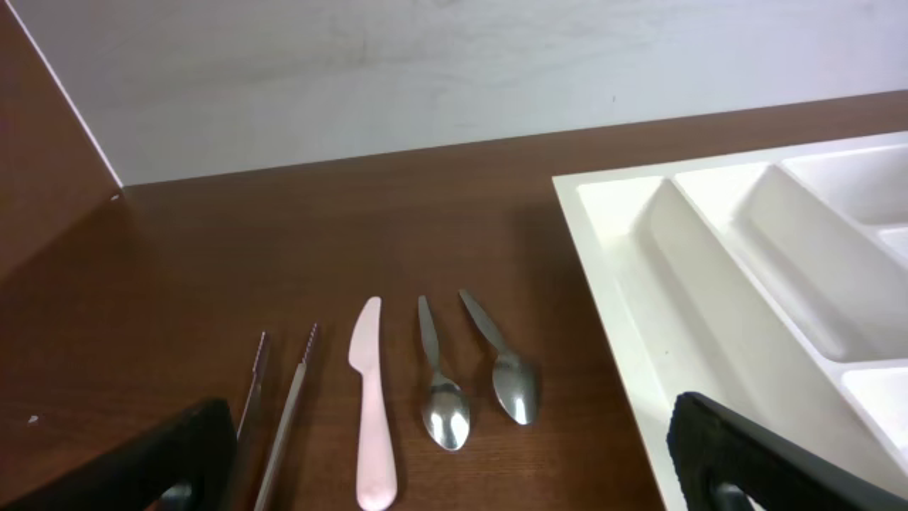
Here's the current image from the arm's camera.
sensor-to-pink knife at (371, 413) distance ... 286 millimetres
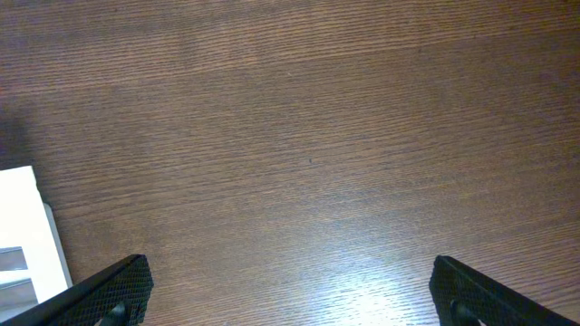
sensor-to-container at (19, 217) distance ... 179 millimetres
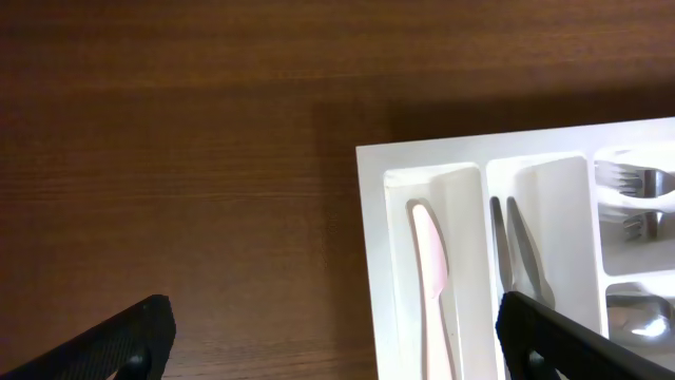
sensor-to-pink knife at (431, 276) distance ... 303 millimetres
